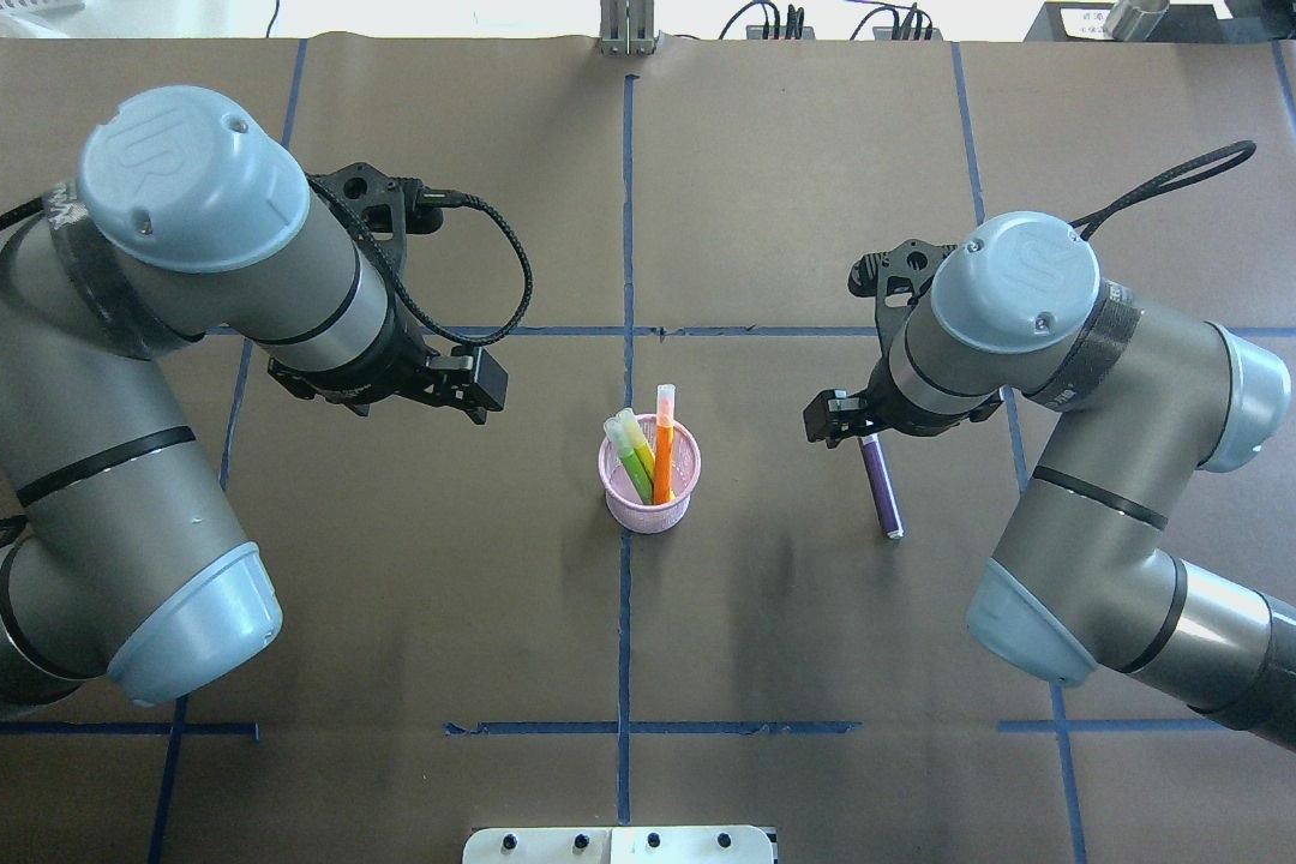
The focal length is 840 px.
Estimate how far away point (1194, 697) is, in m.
0.469
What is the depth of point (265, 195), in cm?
34.5
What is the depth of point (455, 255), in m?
0.934
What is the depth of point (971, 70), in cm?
102.4
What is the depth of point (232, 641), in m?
0.375
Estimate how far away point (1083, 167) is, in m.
0.980
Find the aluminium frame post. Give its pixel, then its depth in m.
(627, 27), 0.992 m
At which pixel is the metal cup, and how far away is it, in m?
(1129, 21), 1.072 m
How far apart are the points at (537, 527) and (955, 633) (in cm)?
41.0
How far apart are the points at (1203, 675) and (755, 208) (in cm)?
65.4
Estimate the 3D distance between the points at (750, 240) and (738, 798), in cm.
57.2
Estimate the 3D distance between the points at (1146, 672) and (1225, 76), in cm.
90.2
